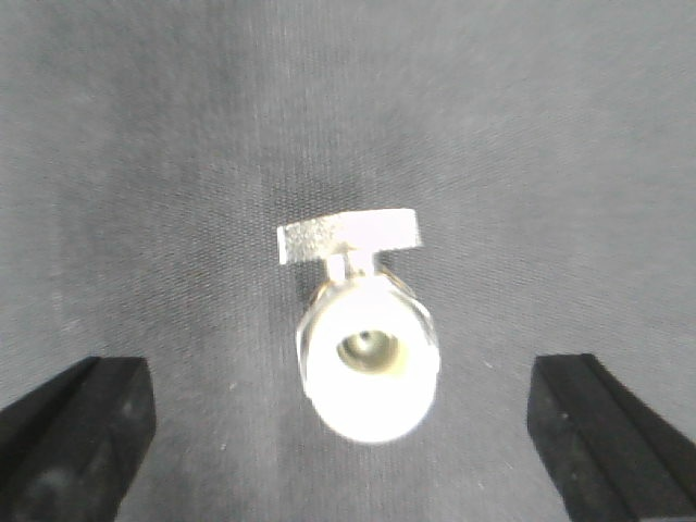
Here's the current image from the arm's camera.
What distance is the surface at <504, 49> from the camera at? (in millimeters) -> Looking through the camera, the surface at <504, 49> is about 220 millimeters away.
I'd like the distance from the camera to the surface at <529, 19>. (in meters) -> Measured from the camera, the surface at <529, 19> is 0.220 meters away.
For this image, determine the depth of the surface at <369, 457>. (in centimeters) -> The camera is separated from the surface at <369, 457> by 22.8 centimeters.
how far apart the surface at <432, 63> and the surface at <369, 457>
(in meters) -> The surface at <432, 63> and the surface at <369, 457> sit about 0.166 meters from each other.
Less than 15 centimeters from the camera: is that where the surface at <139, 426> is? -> Yes.
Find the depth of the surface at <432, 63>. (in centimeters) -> From the lens, the surface at <432, 63> is about 22.0 centimeters away.
